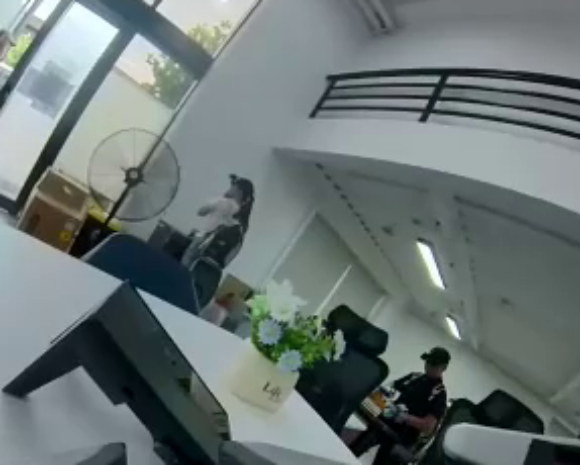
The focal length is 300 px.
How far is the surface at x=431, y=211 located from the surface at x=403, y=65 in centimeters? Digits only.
167
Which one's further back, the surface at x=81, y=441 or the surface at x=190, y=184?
surface at x=190, y=184
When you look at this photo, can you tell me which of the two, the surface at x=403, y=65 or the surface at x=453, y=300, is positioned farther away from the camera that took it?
surface at x=453, y=300
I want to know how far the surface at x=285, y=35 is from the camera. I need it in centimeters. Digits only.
377
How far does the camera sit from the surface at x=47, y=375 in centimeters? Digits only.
15
